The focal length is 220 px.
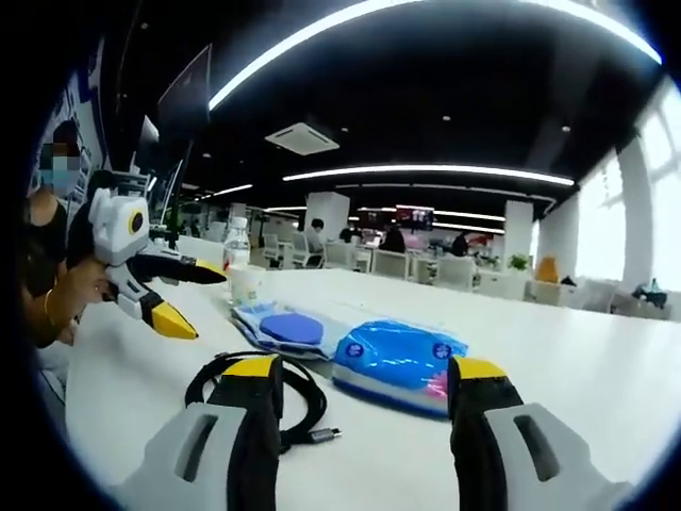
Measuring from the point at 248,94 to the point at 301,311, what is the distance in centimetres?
337.5

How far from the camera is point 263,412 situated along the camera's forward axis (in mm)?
61

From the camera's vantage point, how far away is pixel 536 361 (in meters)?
0.273

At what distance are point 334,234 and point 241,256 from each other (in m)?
4.484

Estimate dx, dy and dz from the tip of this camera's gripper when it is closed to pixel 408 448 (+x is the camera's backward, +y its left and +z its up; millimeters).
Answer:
(-4, -26, -96)

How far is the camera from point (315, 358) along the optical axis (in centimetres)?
25.3

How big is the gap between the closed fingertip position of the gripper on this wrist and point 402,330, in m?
0.114

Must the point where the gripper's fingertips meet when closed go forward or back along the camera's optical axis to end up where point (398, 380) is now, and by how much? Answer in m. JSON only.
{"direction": "forward", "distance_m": 0.066}

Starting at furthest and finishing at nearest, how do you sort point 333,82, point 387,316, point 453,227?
point 453,227 > point 333,82 > point 387,316

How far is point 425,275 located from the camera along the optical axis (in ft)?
10.432

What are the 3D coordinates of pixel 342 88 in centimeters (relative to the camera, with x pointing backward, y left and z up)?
(-234.4, 25.6, 222.5)

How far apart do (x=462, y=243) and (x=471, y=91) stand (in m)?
2.309

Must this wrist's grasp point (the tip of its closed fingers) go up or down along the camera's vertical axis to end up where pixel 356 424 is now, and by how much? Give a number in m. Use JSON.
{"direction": "down", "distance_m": 0.089}

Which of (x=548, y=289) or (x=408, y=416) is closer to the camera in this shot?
(x=408, y=416)

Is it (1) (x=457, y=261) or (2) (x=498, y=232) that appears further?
(2) (x=498, y=232)

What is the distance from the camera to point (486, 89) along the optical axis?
191.3cm

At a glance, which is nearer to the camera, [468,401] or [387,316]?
[468,401]

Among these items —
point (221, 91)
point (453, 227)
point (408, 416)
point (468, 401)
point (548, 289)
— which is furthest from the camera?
point (453, 227)

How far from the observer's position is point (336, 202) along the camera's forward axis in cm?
488.3

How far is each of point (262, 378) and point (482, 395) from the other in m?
0.087

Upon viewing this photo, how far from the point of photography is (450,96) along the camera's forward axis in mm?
2250

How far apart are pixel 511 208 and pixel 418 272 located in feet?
10.701

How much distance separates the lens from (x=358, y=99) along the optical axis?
101.36 inches

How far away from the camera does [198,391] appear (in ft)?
0.431

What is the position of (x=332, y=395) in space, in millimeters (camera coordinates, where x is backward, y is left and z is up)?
(-201, 30, -139)

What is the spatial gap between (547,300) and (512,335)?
3.202 metres

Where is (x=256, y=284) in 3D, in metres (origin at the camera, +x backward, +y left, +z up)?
(-0.388, 0.194, -0.047)
